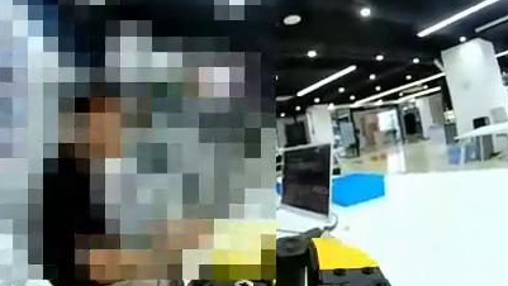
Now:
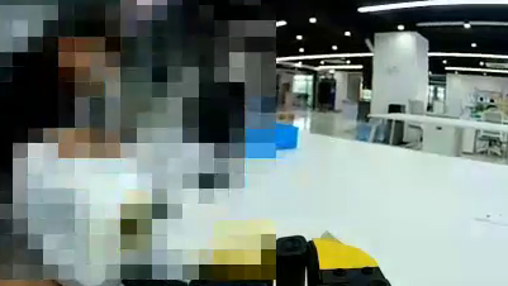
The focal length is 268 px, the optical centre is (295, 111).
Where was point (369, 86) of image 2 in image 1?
[450, 107]
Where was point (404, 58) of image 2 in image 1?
[475, 68]
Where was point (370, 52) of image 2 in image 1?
[442, 72]
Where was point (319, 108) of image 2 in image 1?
[409, 139]
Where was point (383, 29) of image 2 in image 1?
[447, 46]
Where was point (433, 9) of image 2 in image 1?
[486, 10]
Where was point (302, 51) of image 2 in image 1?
[379, 89]
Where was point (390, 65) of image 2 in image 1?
[464, 79]
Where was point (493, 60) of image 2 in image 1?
out of view
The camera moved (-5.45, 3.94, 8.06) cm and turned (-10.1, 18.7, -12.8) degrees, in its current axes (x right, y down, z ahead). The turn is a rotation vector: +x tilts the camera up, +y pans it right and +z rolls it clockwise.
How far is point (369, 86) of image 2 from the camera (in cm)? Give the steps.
Match in image 1: (450, 107)
Lens distortion: too large to triangulate
Depth by eye ≈ 573.9 cm
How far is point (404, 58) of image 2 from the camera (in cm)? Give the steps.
Match in image 1: (475, 68)
Lens distortion: too large to triangulate
Depth by eye ≈ 527.3 cm
